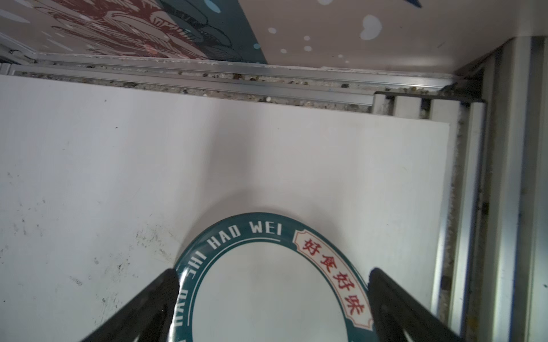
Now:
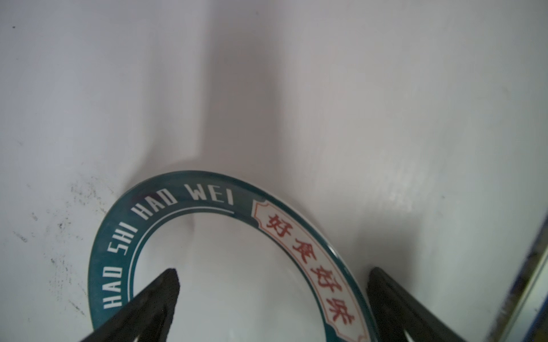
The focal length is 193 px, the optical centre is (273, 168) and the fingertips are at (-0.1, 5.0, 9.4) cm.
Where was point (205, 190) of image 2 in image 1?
[262, 225]
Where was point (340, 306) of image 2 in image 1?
[354, 300]
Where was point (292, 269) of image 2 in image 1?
[320, 278]
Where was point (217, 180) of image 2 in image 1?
[273, 218]
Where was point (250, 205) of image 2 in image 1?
[293, 234]
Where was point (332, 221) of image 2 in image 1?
[345, 240]
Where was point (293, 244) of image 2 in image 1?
[320, 259]
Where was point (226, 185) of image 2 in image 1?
[278, 221]
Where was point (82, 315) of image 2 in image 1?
out of view
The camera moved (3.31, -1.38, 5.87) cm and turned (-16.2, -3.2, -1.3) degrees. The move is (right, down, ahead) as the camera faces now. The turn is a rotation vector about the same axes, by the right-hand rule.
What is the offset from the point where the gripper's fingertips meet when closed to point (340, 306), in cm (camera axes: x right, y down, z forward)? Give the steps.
Match in image 1: (354, 300)
Lens distortion: small
With the camera's turn undone = (354, 300) rotated by (16.2, 3.2, 1.3) degrees = (353, 235)
Disparity in y = 235 - 306 = -71 px
Pixels from centre = 235 - 168 = 67 px
Depth = (focal length * move down - pixels from centre * move ahead) / disparity = (193 * (-1.38) - 67 * 5.87) / (-71) = (-266.34 - 393.29) / (-71) = -659.63 / (-71) = 9.3 cm
Right of the camera: about 3.3 cm
Down from the camera: about 6.3 cm
Offset = (right, down, depth) - fingertips = (3.3, 6.3, 9.3) - (-0.1, 5.0, 9.4) = (3.4, 1.3, -0.1) cm
Between the fingers? maybe
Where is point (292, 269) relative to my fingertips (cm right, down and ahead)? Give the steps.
Match in image 1: (320, 278)
Lens distortion: small
With the camera's turn undone = (320, 278) rotated by (16.2, 3.2, 1.3) degrees = (324, 216)
Disparity in y = 216 - 269 = -53 px
Pixels from centre = 216 - 168 = 48 px
Depth = (focal length * move down - pixels from centre * move ahead) / disparity = (193 * (-1.38) - 48 * 5.87) / (-53) = (-266.34 - 281.76) / (-53) = -548.1 / (-53) = 10.3 cm
Right of the camera: about 1.1 cm
Down from the camera: about 5.1 cm
Offset = (right, down, depth) - fingertips = (1.1, 5.1, 10.3) - (-0.1, 5.0, 9.4) = (1.2, 0.1, 0.9) cm
Between the fingers? maybe
